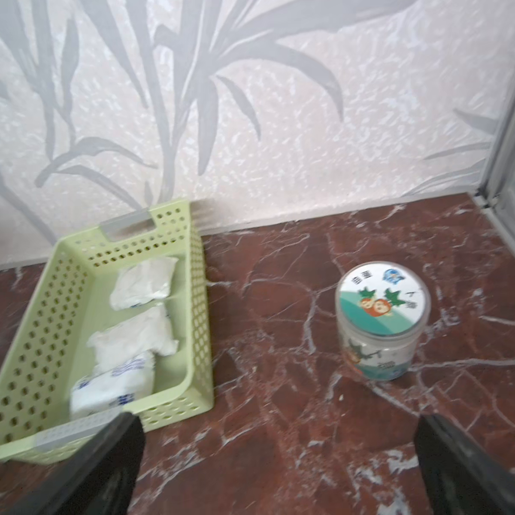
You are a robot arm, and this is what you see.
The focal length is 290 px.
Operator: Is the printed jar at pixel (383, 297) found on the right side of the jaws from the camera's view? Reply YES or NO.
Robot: YES
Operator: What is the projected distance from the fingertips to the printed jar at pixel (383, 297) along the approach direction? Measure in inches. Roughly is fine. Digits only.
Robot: 7
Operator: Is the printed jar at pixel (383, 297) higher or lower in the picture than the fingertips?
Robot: higher
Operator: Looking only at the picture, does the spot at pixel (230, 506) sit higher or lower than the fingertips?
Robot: lower
